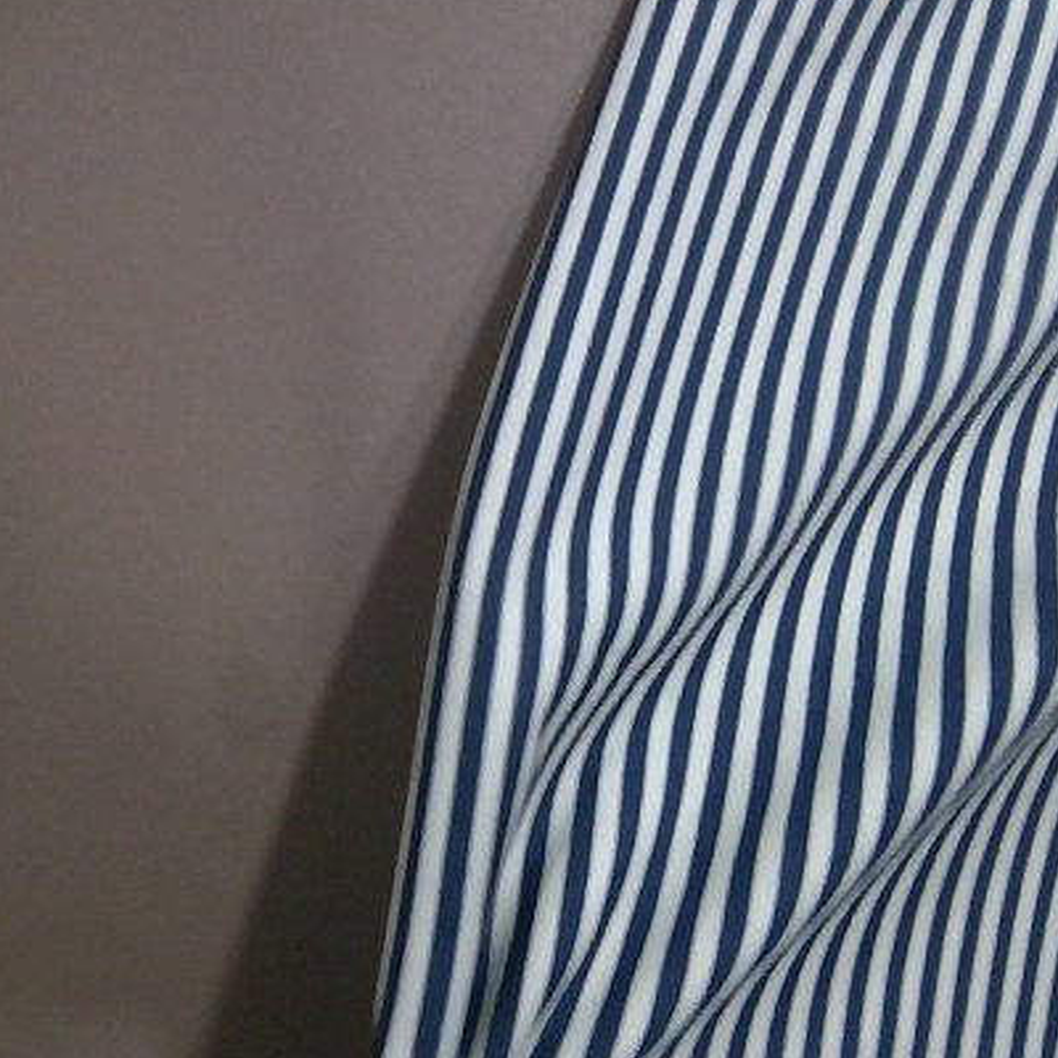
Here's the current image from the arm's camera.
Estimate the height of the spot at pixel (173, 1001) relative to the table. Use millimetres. The spot at pixel (173, 1001) is 0 millimetres above the table.
